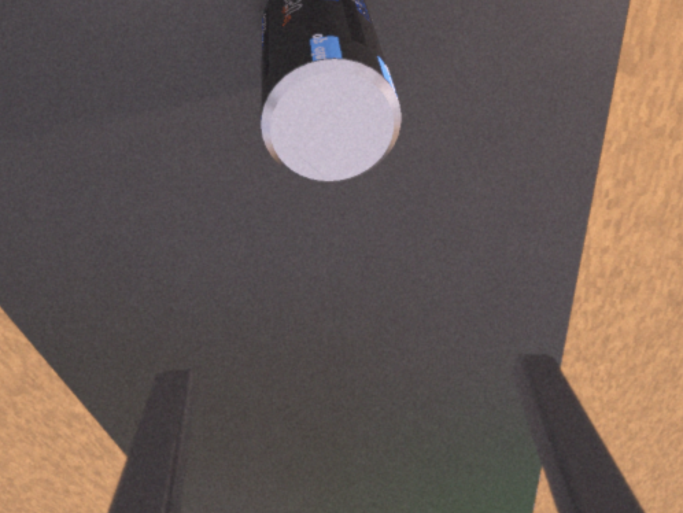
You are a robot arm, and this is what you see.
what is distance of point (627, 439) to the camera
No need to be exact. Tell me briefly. It's about 252 centimetres away.
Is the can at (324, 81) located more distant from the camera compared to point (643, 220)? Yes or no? No
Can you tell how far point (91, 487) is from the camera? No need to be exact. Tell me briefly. 239 centimetres or so.
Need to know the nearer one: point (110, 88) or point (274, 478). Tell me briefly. Point (110, 88) sits closer.
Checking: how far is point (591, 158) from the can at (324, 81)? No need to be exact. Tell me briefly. Estimated: 28 centimetres.
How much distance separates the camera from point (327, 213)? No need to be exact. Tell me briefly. It's 47 centimetres away.
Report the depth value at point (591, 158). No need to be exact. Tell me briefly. About 46 centimetres from the camera.
